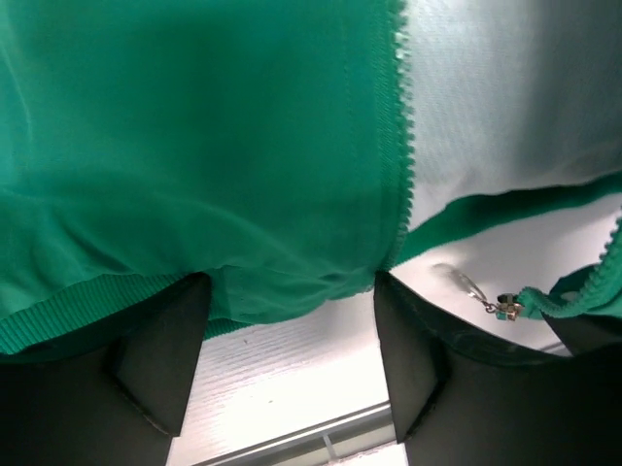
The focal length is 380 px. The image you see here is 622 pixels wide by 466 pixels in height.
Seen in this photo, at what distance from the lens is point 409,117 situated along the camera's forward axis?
0.107 meters

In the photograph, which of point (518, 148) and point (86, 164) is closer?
point (86, 164)

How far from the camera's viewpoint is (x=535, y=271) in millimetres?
210

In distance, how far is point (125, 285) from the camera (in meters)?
0.127

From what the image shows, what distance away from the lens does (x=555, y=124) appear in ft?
0.401

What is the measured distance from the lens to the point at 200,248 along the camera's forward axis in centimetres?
11.9

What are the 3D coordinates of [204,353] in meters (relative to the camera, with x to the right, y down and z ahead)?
(-0.046, 0.054, 0.176)

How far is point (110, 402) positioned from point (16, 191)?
6.9 centimetres

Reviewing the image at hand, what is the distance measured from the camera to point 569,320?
0.141m

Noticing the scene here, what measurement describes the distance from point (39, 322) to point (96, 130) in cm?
7.2

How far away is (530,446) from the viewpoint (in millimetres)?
50

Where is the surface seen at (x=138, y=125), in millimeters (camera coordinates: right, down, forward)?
(-42, -28, 96)

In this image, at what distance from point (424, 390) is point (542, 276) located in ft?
0.559

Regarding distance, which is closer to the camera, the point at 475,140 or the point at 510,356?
the point at 510,356

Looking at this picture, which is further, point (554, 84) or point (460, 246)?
point (460, 246)

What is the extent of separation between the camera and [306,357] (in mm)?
196

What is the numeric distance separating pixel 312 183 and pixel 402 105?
0.033m

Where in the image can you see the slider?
(501, 309)
